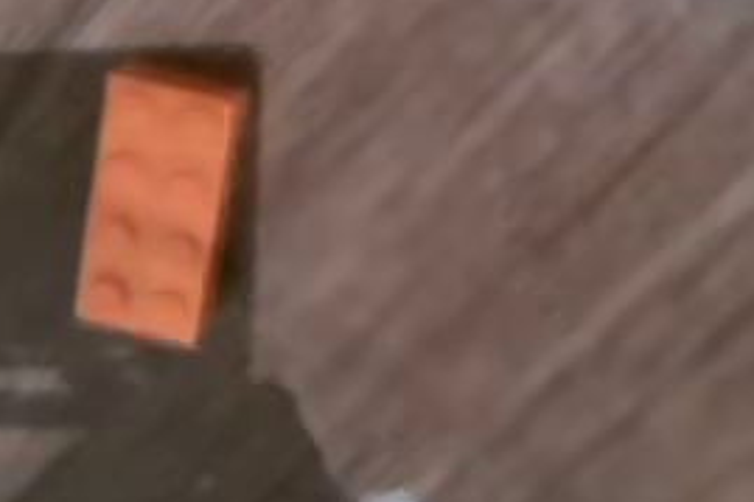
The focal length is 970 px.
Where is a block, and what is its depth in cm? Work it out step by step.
Pixel: (166, 144)
Opposite edges: (135, 333), (180, 73)
Apparent size = √((180 - 135)² + (333 - 73)²) = 264 px
True size ≈ 3.7 cm
Distance from the camera = focal length × true size / apparent size = 970 × 3.7 / 264 = 13.6 cm
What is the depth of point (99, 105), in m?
0.146
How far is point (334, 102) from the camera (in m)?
0.139
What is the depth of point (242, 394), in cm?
14.9
